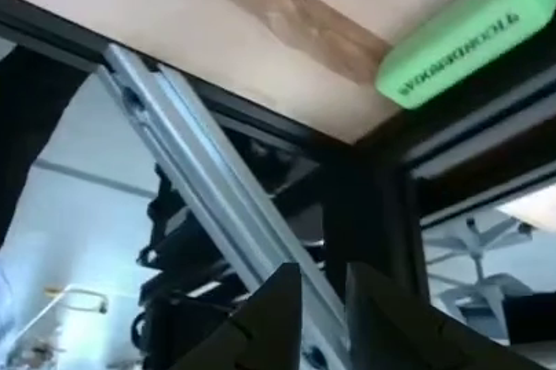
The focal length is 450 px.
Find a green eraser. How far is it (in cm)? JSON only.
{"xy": [505, 7], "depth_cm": 12.6}
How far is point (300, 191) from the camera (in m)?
0.229
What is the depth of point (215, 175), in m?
0.162
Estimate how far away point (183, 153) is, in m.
0.160
